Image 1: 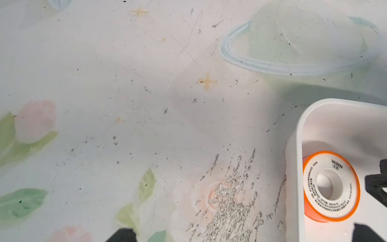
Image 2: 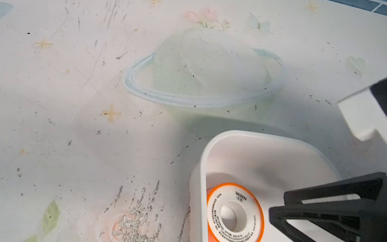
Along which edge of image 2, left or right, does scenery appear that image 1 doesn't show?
Right.

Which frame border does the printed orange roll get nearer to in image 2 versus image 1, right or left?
Left.

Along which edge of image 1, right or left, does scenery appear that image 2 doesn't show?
Left.

